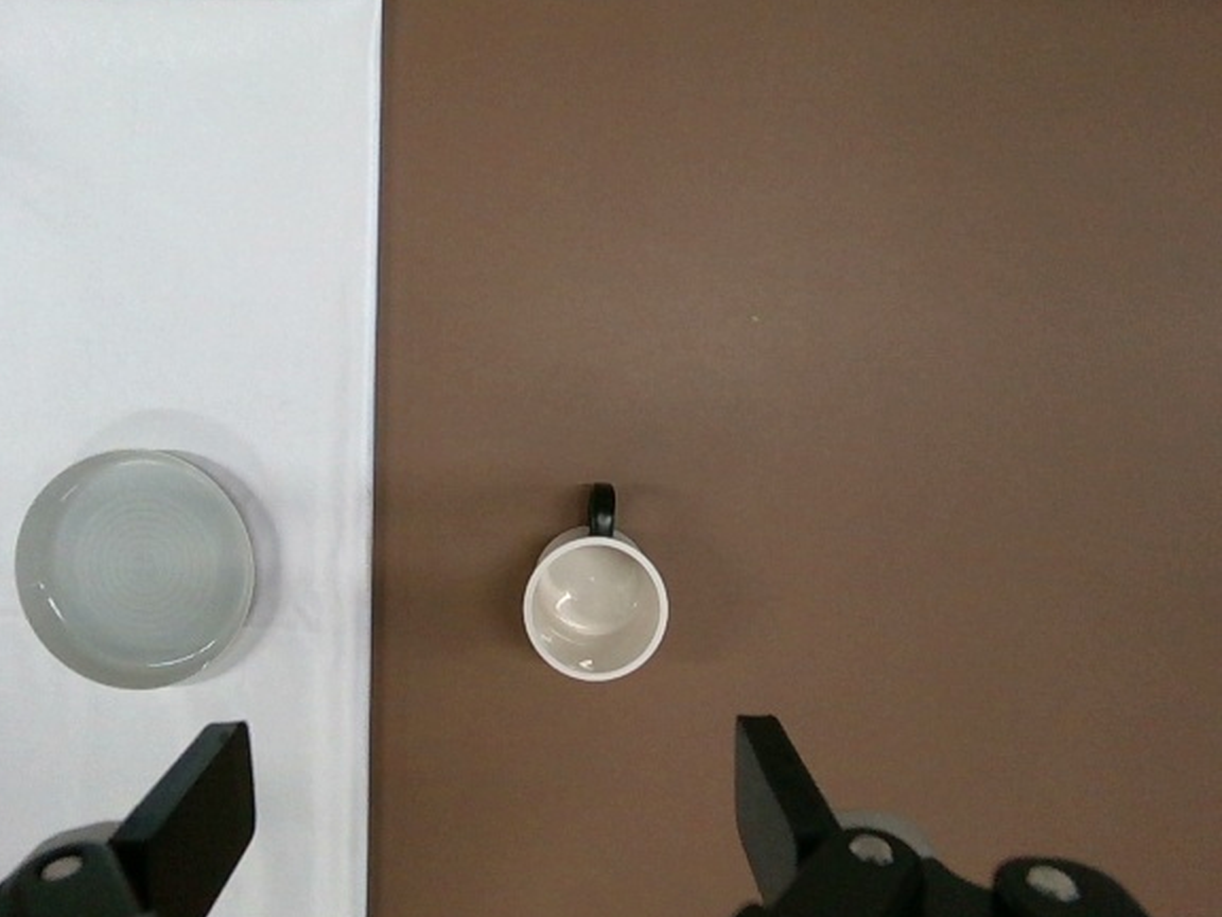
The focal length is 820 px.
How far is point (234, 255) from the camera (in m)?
0.62
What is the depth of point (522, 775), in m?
0.62
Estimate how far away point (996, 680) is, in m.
0.60
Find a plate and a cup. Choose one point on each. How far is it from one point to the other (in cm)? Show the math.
Plate: at (134, 563), depth ≈ 62.3 cm
Cup: at (597, 606), depth ≈ 61.2 cm
Difference across the image ≈ 35.3 cm
Depth difference = 62.3 - 61.2 = 1.1 cm
Total distance = √(difference across the image² + depth difference²) = √(35.3² + 1.1²) = 35.3 cm
